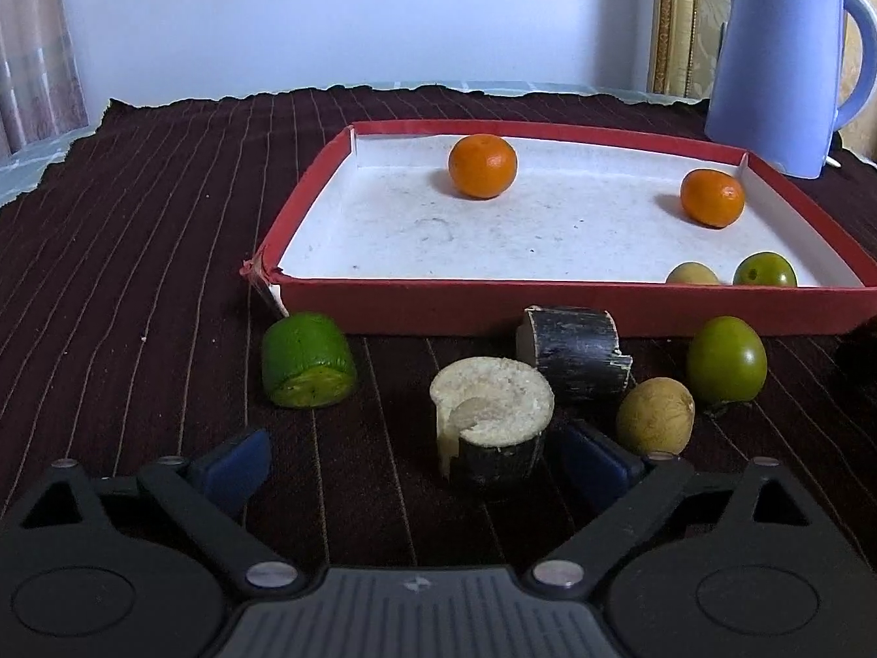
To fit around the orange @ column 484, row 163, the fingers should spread 4cm.
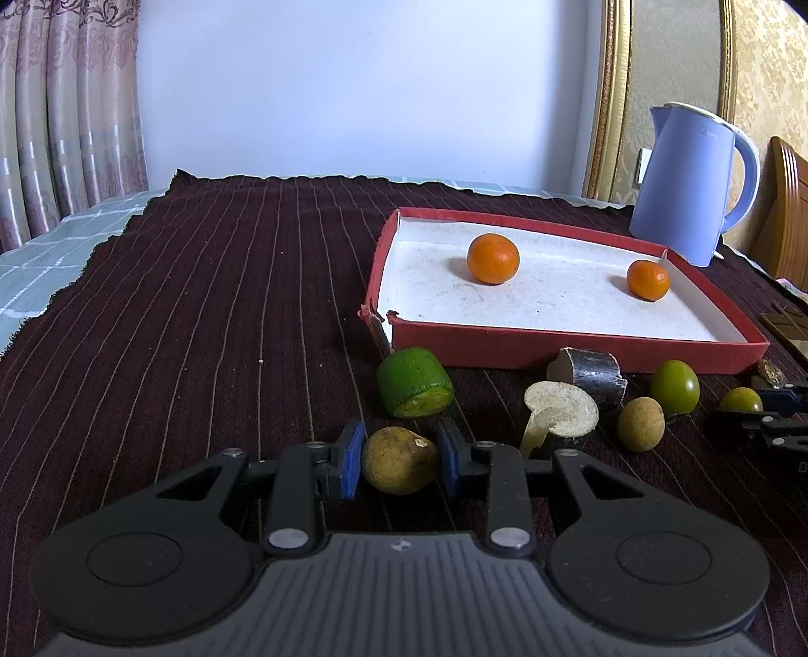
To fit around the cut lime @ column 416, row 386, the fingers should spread 3cm.
